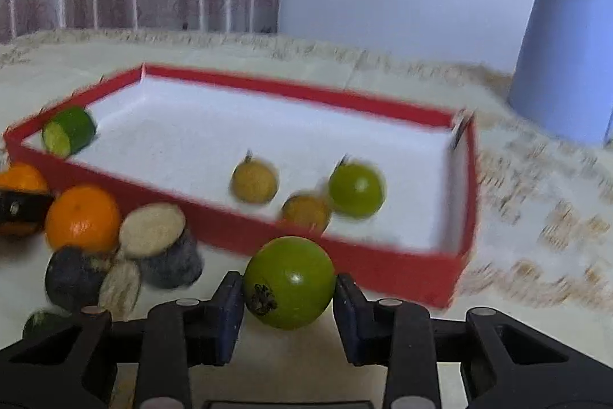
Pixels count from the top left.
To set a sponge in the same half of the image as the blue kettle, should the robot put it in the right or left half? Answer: Right.
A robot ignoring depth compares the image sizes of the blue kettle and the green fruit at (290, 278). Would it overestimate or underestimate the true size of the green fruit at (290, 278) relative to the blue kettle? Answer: Overestimate.
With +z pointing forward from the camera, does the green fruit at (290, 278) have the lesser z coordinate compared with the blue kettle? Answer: Yes.
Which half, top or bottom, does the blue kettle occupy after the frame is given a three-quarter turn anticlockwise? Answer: Bottom.
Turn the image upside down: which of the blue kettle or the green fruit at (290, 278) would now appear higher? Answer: The green fruit.
